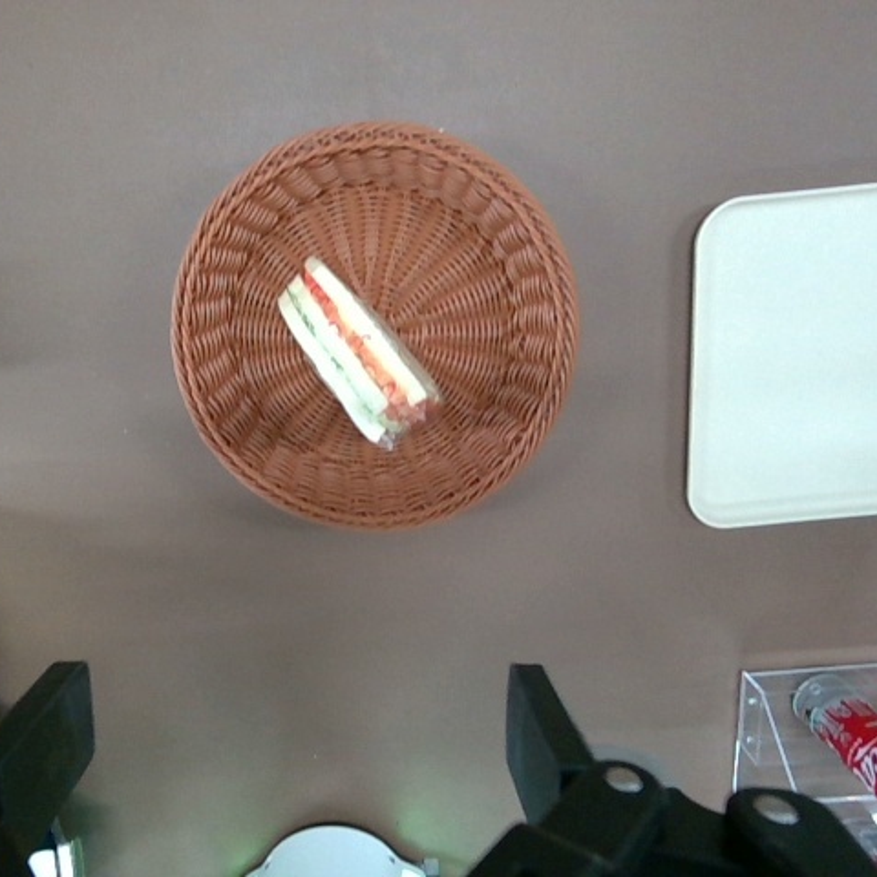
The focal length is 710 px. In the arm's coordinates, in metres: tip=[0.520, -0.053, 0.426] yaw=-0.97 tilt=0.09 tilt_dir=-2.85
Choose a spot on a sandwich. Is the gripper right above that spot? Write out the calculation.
Sandwich: pixel (357, 351)
Spot straight below the gripper: (349, 408)
Error right in the picture ~ 0.007 m
Error up in the picture ~ 0.034 m
Picture right, in the arm's axes = (cos(yaw), sin(yaw)) = (cos(-0.97), sin(-0.97)) = (0.565, -0.825)
Picture up, in the arm's axes = (-sin(yaw), cos(yaw)) = (0.825, 0.565)
Move = error right * picture right + error up * picture up = 0.007 * (0.565, -0.825) + 0.034 * (0.825, 0.565) = (0.032, 0.013) m
Target = tip + move = (0.520, -0.053) + (0.032, 0.013) = (0.552, -0.040) m
Length of the move = sqrt(0.032**2 + 0.013**2) = 0.035 m
Lined up (within 0.02 m)? 0.035 >= 0.02, so no
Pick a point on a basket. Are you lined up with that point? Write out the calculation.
Basket: pixel (499, 459)
Spot straight below the gripper: (349, 408)
Error right in the picture ~ 0.111 m
Error up in the picture ~ -0.053 m
Picture right, in the arm's axes = (cos(yaw), sin(yaw)) = (cos(-0.97), sin(-0.97)) = (0.565, -0.825)
Picture up, in the arm's axes = (-sin(yaw), cos(yaw)) = (0.825, 0.565)
Move = error right * picture right + error up * picture up = 0.111 * (0.565, -0.825) + (-0.053) * (0.825, 0.565) = (0.019, -0.122) m
Target = tip + move = (0.520, -0.053) + (0.019, -0.122) = (0.539, -0.175) m
Length of the move = sqrt(0.019**2 + (-0.122)**2) = 0.123 m
Lined up (within 0.02 m)? 0.123 >= 0.02, so no
